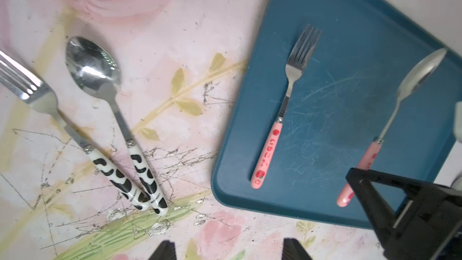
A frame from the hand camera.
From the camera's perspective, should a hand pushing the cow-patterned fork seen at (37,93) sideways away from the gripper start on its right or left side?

Right

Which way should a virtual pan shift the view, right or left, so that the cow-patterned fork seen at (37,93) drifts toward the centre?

Left

